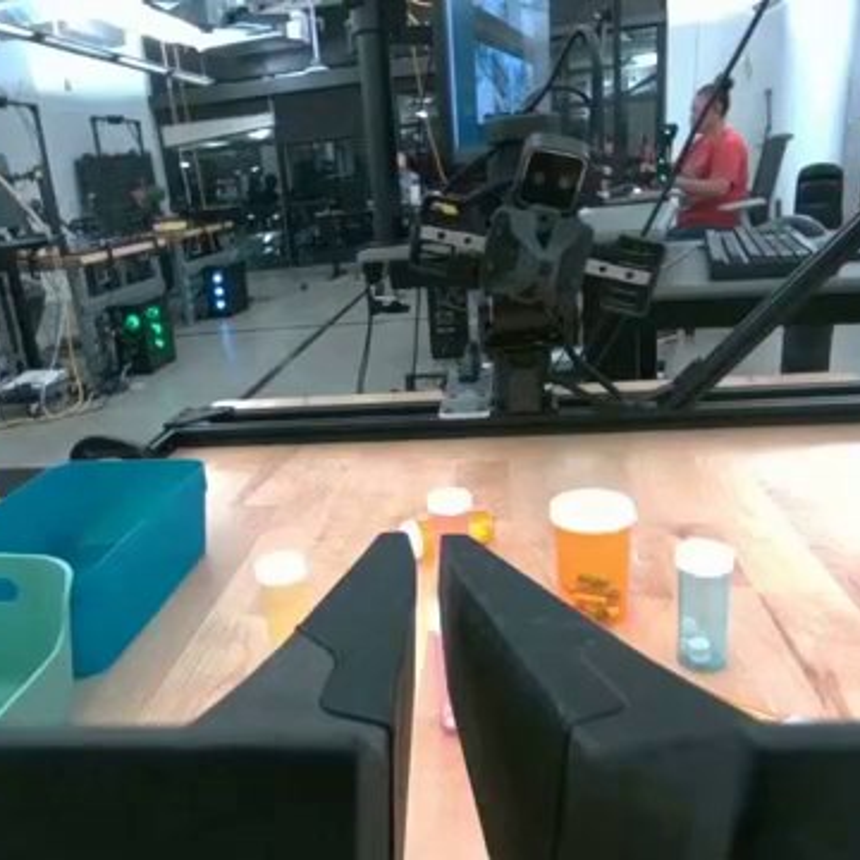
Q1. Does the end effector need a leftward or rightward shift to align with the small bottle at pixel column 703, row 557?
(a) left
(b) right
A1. (b) right

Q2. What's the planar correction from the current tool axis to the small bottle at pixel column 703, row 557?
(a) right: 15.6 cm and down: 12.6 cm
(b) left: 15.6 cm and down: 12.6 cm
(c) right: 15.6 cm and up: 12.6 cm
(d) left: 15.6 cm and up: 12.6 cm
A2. (a) right: 15.6 cm and down: 12.6 cm

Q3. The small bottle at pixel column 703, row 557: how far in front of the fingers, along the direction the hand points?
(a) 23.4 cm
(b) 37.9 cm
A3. (a) 23.4 cm

